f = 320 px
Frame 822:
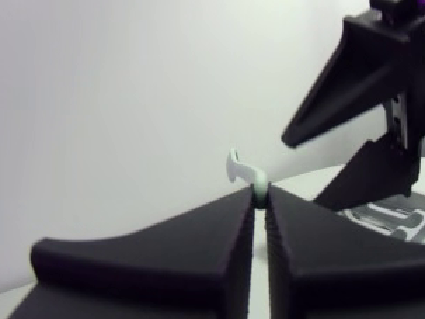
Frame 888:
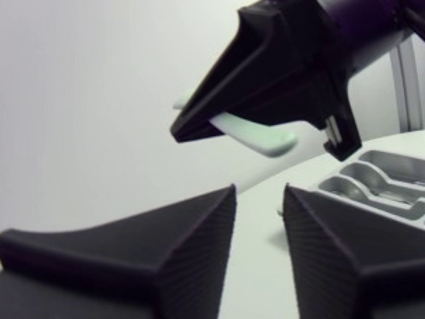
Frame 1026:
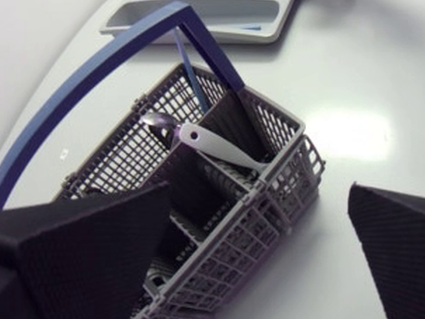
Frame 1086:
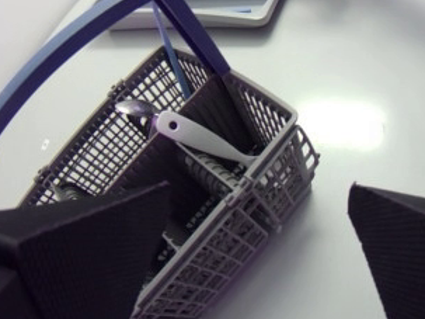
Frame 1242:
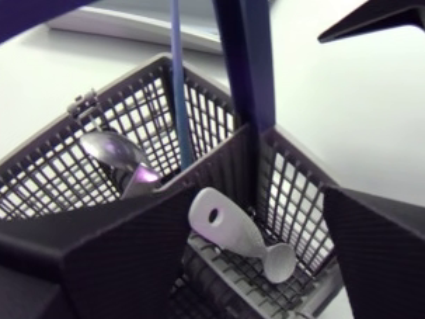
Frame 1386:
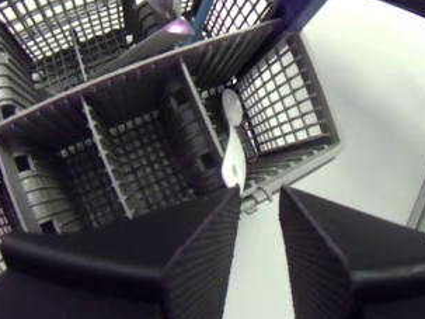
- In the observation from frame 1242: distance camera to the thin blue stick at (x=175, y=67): 6in.
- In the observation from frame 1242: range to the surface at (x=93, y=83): 14in.
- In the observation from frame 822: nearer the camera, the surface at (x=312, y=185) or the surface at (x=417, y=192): The surface at (x=417, y=192).
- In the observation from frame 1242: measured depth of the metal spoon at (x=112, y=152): 5in.
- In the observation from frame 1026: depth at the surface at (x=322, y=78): 14in.
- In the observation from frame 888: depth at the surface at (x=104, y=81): 24in.
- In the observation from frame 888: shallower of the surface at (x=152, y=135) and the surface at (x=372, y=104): The surface at (x=152, y=135).
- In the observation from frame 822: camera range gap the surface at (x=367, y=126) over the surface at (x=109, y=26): 22in.
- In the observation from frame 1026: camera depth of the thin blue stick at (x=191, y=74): 11in.
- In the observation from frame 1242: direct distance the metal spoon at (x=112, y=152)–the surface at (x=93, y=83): 10in.
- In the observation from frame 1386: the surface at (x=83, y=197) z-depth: 9in.
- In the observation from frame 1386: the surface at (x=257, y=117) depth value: 9in.
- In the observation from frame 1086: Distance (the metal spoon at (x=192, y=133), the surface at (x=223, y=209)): 3in.
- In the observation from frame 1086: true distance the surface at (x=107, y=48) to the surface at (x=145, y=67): 12in.
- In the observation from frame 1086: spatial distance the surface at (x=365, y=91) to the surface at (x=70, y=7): 30in.
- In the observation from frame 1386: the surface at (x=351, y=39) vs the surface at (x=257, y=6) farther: The surface at (x=351, y=39).
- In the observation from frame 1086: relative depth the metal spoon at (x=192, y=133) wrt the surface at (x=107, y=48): -12in.
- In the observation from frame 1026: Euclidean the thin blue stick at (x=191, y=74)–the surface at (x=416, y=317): 10in.
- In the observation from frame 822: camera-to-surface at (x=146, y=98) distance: 26in.
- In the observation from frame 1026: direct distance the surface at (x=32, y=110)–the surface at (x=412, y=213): 29in.
